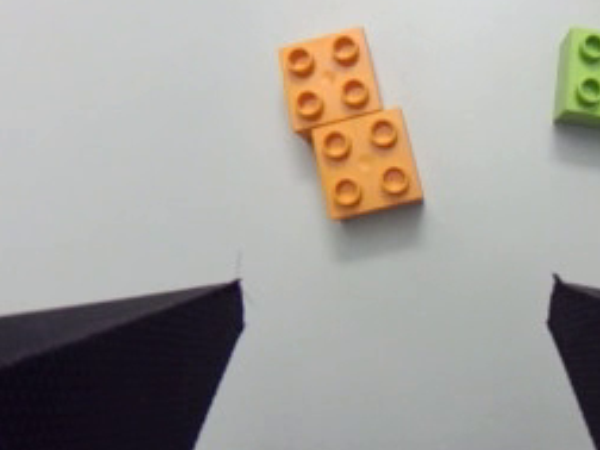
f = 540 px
Query: Find the distance between the point at (586, 444) and the camera. In mm, please.
Result: The distance between the lens and the point at (586, 444) is 172 mm.
Query: depth of the point at (367, 398)
In mm, please.
Result: In camera coordinates, the point at (367, 398) has a depth of 192 mm.
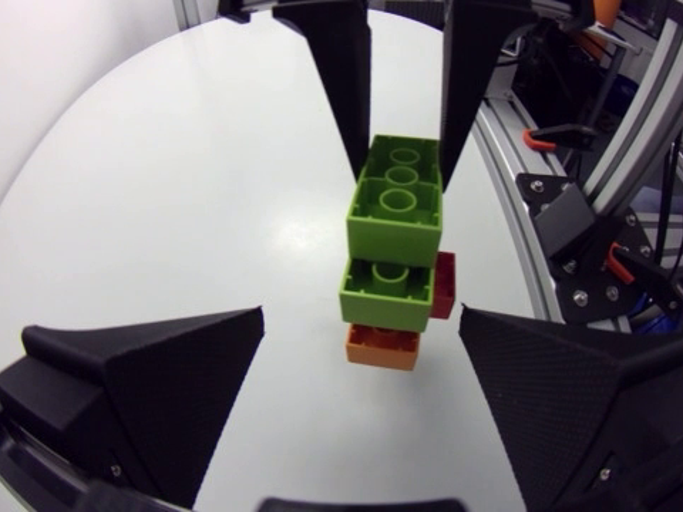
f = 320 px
Query: Find the distance between the point at (386, 73) and the camera. In mm, please.
Result: The distance between the lens and the point at (386, 73) is 466 mm.
Query: depth of the point at (503, 454)
In mm, please.
Result: In camera coordinates, the point at (503, 454) has a depth of 188 mm.
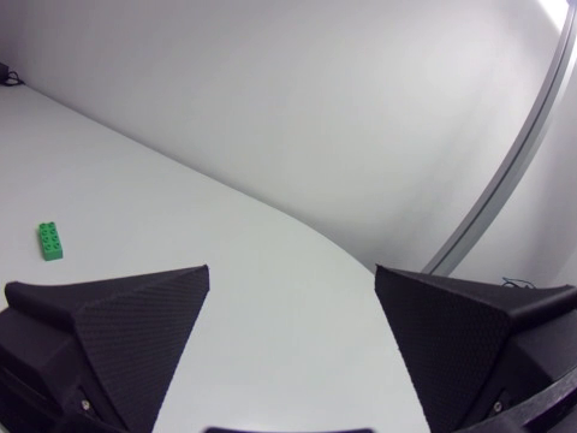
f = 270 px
Query: Find the distance between the point at (226, 221) and the camera. In mm, please.
Result: The distance between the lens and the point at (226, 221) is 625 mm.
Query: depth of the point at (426, 332)
In mm, please.
Result: In camera coordinates, the point at (426, 332) has a depth of 72 mm.
